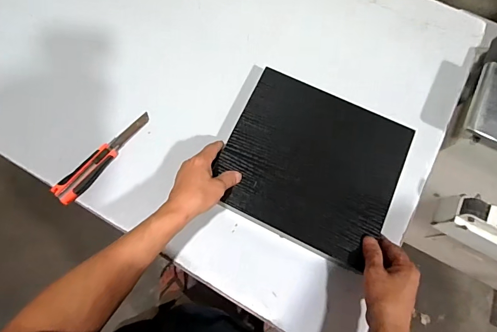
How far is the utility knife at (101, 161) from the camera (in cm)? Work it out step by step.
Edge pixels: (56, 197), (149, 120)
True size across the view ≈ 21.3 cm
Size in pixels = √((149 − 56)² + (197 − 120)²) = 121 px
Focal length ≈ 370 px
Depth = focal length × true size / size in pixels = 370 × 21.3 / 121 = 65.1 cm
